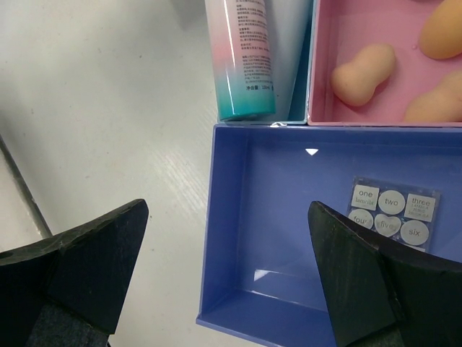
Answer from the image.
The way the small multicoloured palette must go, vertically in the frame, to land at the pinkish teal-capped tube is up.
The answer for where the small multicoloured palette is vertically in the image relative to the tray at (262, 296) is up.
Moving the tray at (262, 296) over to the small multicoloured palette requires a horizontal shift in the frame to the right.
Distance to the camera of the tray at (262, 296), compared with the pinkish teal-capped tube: farther.
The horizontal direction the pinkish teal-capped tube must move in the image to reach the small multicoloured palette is right.
